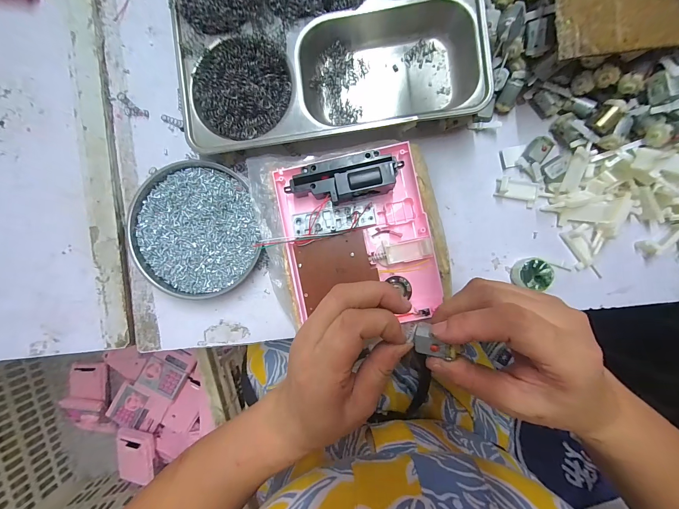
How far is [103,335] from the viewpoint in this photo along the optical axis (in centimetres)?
30.8

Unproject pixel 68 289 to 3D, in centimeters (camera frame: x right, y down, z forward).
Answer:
(-29.3, 3.8, 31.1)

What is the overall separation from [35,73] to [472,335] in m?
0.489

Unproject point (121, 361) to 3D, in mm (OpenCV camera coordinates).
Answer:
(-720, 354, 950)

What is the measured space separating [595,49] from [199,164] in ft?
1.174

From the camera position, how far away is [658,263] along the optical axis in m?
0.296

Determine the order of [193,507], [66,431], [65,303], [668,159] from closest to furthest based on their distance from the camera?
[193,507]
[668,159]
[65,303]
[66,431]

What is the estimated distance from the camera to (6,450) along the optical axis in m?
0.862

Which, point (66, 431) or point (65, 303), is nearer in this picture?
point (65, 303)

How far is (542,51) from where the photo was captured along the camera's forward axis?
25.4cm

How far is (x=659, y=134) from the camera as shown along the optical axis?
0.250 metres

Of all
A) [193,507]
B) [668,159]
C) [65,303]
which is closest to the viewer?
[193,507]

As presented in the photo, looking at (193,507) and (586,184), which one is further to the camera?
(586,184)

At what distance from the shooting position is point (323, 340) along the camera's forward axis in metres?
0.173

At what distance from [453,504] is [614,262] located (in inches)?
11.16

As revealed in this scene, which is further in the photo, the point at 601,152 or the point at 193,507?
the point at 601,152

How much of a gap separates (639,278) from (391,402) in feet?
0.957

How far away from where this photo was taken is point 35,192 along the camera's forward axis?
313 millimetres

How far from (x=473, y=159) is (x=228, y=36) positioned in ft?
0.882

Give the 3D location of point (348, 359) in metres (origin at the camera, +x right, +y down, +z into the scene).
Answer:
(0.005, 0.061, 0.168)

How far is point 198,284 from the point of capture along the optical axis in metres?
0.298

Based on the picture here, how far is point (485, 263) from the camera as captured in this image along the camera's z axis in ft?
0.994

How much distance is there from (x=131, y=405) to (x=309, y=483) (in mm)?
991
